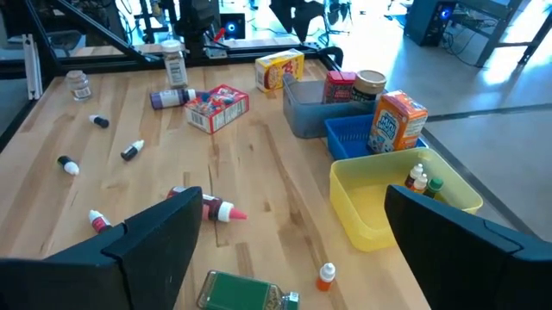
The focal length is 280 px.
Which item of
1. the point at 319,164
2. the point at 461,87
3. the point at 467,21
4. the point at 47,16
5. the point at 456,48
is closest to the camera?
the point at 319,164

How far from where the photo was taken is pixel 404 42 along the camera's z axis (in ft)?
11.028

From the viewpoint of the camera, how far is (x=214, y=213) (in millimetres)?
395

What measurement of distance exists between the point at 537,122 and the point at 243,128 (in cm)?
263.3

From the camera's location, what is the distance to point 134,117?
0.590 m

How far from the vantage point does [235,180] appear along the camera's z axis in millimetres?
474

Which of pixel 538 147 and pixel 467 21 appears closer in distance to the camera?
pixel 538 147

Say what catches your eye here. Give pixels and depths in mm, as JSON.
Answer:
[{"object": "green bottle", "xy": [241, 292], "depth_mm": 296}, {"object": "yellow bin", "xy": [366, 200], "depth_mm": 452}, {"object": "blue bin", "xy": [354, 138], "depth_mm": 555}]

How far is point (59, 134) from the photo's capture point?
1.770 ft

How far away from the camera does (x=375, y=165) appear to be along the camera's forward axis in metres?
0.447

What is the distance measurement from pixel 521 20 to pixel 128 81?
4.404m

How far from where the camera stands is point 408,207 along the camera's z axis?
9.3cm

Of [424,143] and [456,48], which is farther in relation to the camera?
[456,48]

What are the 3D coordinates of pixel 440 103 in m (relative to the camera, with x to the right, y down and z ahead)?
(1.401, -0.416, 2.337)

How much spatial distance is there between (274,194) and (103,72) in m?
0.585

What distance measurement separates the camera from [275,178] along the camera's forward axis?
0.482m

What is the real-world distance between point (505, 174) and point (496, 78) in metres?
1.517

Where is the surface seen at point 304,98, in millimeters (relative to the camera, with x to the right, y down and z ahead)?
(72, -127, 649)
